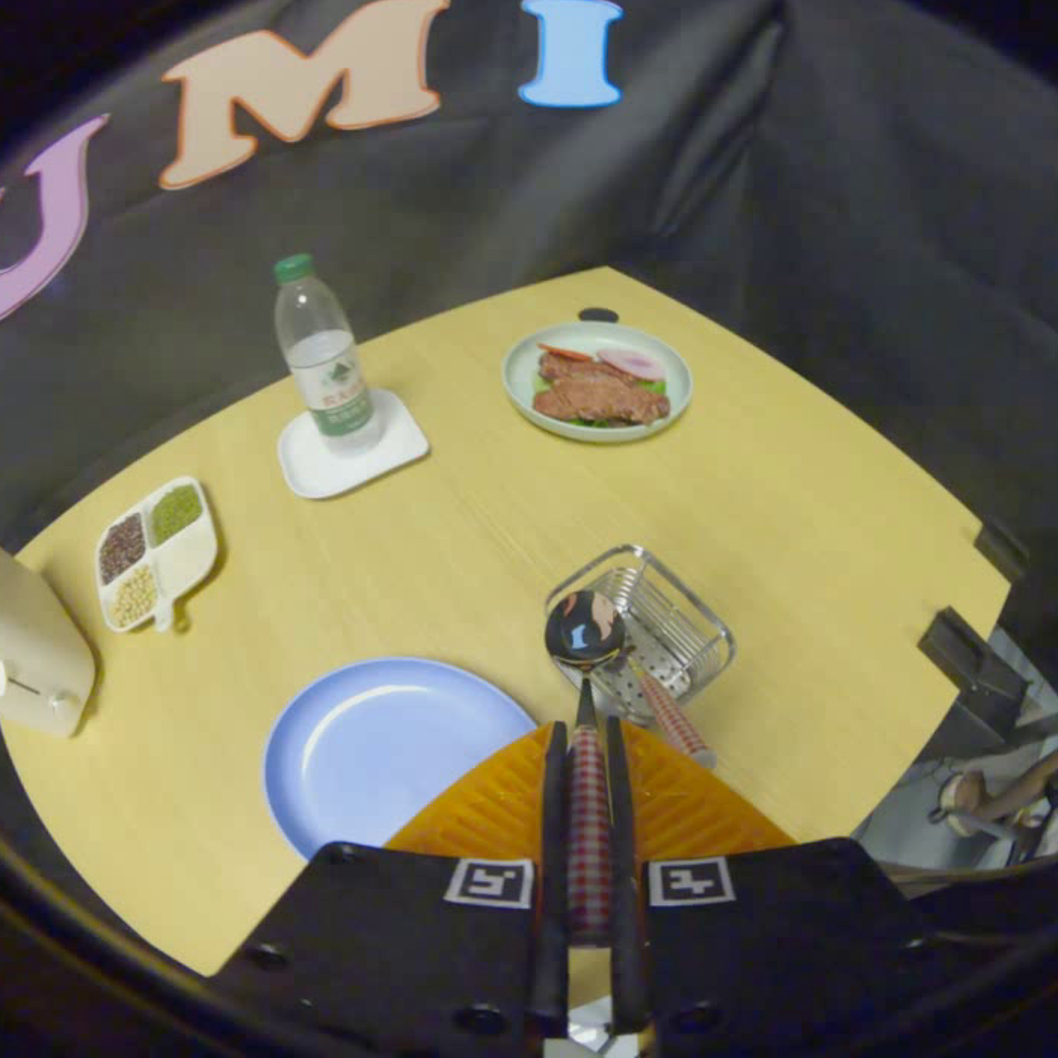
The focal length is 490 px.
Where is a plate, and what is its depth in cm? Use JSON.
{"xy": [580, 335], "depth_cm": 57.9}
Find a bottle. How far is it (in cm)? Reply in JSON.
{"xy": [313, 328], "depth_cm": 32.7}
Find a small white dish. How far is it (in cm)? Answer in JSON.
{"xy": [319, 474], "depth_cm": 43.5}
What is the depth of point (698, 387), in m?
0.576
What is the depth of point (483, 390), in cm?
53.6
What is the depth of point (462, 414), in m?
0.509
